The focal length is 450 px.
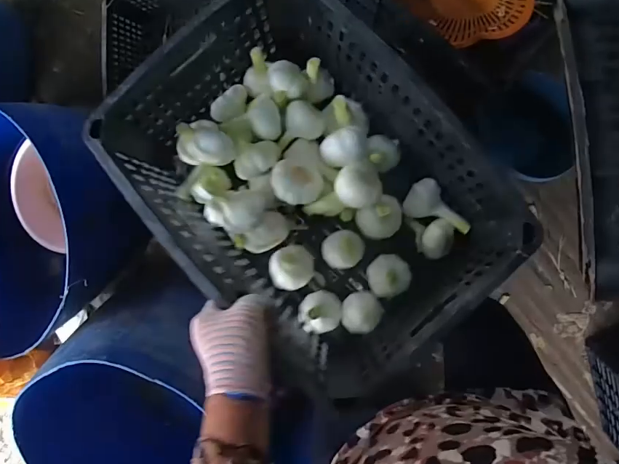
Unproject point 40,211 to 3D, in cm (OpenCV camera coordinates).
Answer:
(-79.8, -9.8, 115.5)

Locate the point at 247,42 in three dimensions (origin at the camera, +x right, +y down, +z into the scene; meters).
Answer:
(-0.091, -0.260, 0.569)

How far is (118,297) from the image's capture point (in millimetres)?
1200

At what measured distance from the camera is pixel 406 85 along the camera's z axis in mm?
456

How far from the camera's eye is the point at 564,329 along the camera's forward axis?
118.3 cm

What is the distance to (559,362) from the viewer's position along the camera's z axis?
1.206m

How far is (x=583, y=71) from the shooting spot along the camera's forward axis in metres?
0.313

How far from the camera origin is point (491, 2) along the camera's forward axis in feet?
2.416

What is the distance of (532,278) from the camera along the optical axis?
1.173m

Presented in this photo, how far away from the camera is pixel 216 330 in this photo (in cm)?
42.2

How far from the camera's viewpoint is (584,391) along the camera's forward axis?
47.93 inches
